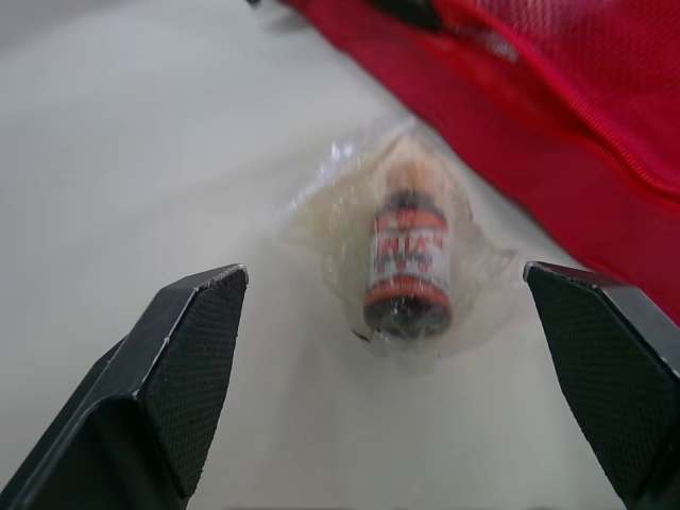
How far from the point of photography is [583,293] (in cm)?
7.6

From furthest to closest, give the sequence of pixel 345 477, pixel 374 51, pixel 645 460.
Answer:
pixel 374 51 → pixel 345 477 → pixel 645 460

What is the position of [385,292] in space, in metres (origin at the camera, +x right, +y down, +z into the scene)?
(0.013, 0.011, 0.127)

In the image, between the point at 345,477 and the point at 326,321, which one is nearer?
the point at 345,477

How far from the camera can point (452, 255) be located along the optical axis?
138 mm

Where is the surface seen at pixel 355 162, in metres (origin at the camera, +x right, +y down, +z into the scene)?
(0.006, -0.039, 0.174)

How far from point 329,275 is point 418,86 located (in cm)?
11.4

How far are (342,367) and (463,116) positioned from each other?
0.432 feet

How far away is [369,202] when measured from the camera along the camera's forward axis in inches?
6.35

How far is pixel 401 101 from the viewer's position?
0.197m

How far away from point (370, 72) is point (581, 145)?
0.104 metres

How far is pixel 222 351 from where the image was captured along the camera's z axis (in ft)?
0.270

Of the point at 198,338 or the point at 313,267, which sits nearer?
the point at 198,338

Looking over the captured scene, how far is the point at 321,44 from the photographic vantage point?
0.221 meters

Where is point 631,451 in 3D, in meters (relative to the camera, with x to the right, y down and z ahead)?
(0.045, 0.031, 0.064)

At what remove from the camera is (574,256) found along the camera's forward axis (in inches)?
6.02

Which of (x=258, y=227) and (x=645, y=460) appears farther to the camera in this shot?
(x=258, y=227)

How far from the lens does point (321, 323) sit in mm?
134

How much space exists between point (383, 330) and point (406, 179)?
61mm

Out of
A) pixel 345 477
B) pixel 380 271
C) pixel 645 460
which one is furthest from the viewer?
pixel 380 271

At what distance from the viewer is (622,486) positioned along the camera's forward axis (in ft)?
0.216
